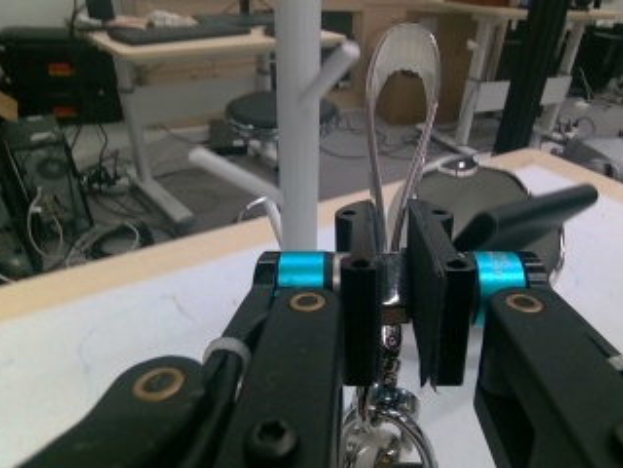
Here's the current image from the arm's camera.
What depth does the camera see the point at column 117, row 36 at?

Approximately 126.5 centimeters.

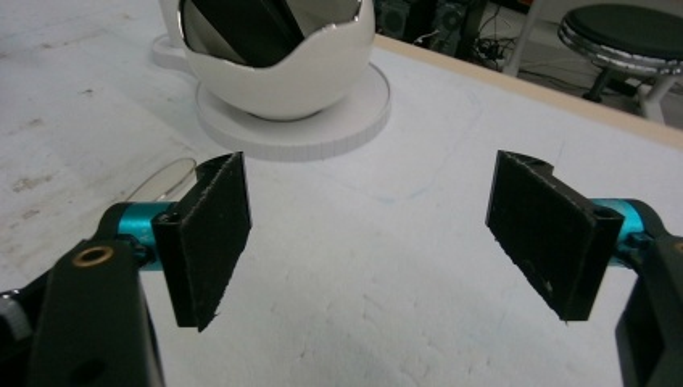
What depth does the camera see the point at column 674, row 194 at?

Approximately 24.8 centimeters.

